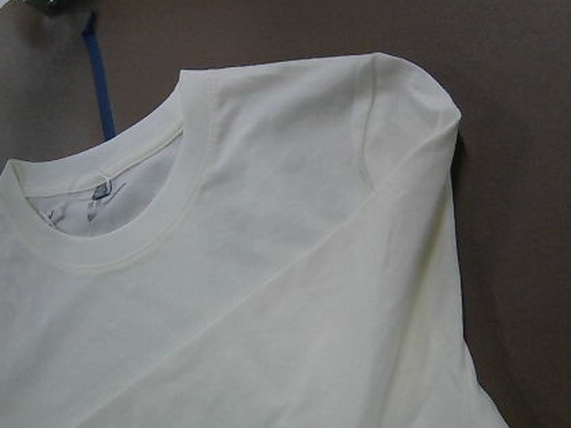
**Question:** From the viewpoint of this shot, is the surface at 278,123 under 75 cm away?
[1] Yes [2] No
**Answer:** [1] Yes

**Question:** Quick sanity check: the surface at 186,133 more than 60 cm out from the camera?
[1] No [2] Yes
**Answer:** [1] No

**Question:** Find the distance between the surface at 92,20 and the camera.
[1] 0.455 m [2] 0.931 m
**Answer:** [1] 0.455 m

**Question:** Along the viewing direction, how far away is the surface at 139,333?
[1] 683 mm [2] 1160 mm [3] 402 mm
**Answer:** [3] 402 mm

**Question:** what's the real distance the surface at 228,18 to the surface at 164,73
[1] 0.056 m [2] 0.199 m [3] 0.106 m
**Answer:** [1] 0.056 m

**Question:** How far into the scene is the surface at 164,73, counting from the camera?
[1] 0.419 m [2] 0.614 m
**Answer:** [1] 0.419 m

